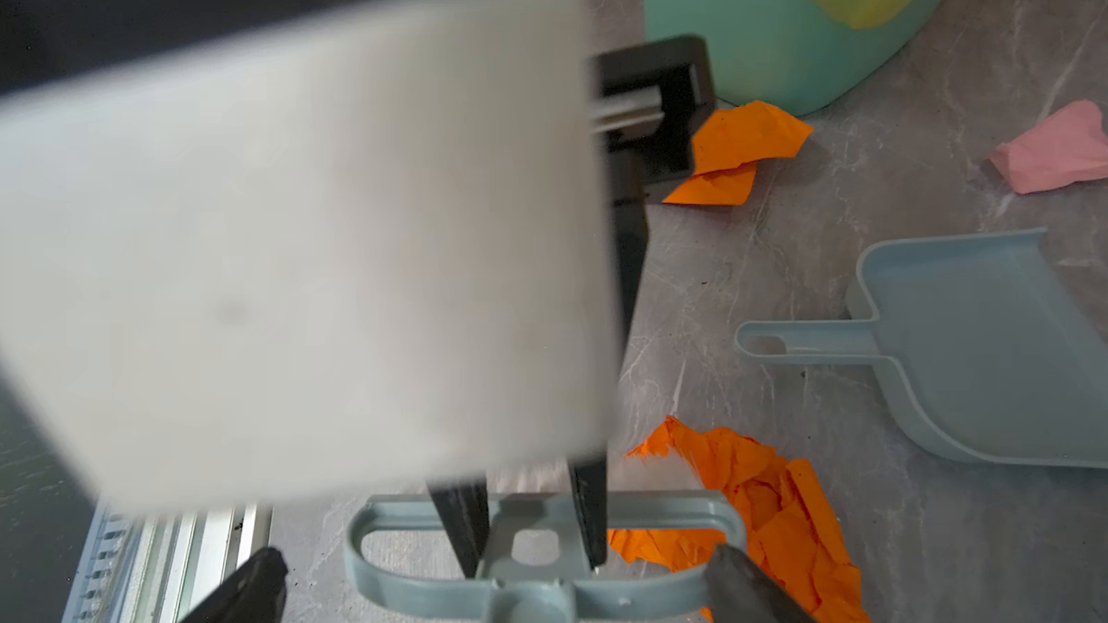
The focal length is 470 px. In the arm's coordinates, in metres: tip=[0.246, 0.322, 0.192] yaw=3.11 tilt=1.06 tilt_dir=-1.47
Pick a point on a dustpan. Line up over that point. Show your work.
Dustpan: pixel (999, 374)
Spot straight below the gripper: (497, 574)
Gap right in the picture ≈ 0.236 m
Gap up in the picture ≈ 0.095 m
Picture right, in the arm's axes = (cos(yaw), sin(yaw)) = (cos(3.11), sin(3.11)) = (-1.000, 0.032)
Picture up, in the arm's axes = (-sin(yaw), cos(yaw)) = (-0.032, -1.000)
Move = gap right × picture right + gap up × picture up = 0.236 × (-1.000, 0.032) + 0.095 × (-0.032, -1.000) = (-0.239, -0.087) m
Target = tip + move = (0.246, 0.322) + (-0.239, -0.087) = (0.007, 0.235) m
Length of the move = √((-0.239)² + (-0.087)²) = 0.254 m
Lined up before moving (within 0.02 m)? 0.254 ≥ 0.02, so no
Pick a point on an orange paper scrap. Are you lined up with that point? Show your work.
Orange paper scrap: pixel (749, 133)
Spot straight below the gripper: (497, 574)
Gap right in the picture ≈ 0.157 m
Gap up in the picture ≈ 0.267 m
Picture right, in the arm's axes = (cos(yaw), sin(yaw)) = (cos(3.11), sin(3.11)) = (-1.000, 0.032)
Picture up, in the arm's axes = (-sin(yaw), cos(yaw)) = (-0.032, -1.000)
Move = gap right × picture right + gap up × picture up = 0.157 × (-1.000, 0.032) + 0.267 × (-0.032, -1.000) = (-0.166, -0.262) m
Target = tip + move = (0.246, 0.322) + (-0.166, -0.262) = (0.080, 0.060) m
Length of the move = √((-0.166)² + (-0.262)²) = 0.310 m
Lined up (within 0.02 m)? 0.310 ≥ 0.02, so no
